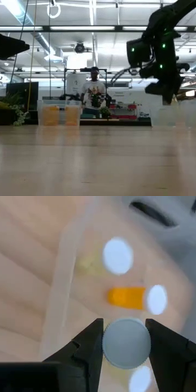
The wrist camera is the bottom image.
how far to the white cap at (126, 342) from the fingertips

about 1.8 centimetres

